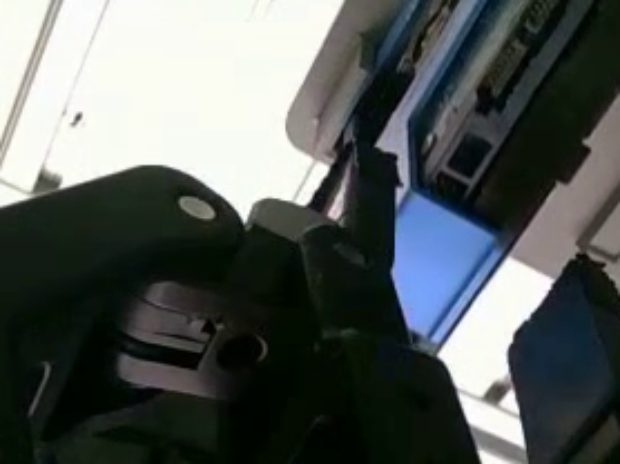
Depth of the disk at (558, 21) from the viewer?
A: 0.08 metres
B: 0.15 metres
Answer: B
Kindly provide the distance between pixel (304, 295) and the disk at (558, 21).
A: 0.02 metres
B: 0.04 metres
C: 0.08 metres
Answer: C
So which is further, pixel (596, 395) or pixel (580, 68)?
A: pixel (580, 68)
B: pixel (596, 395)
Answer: A
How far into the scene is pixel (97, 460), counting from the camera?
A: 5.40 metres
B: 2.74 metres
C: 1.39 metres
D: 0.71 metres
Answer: C
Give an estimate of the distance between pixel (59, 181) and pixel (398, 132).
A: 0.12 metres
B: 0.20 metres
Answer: B
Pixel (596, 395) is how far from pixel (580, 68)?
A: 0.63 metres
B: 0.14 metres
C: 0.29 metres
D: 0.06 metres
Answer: D
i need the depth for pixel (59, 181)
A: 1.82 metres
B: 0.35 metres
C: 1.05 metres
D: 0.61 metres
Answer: B
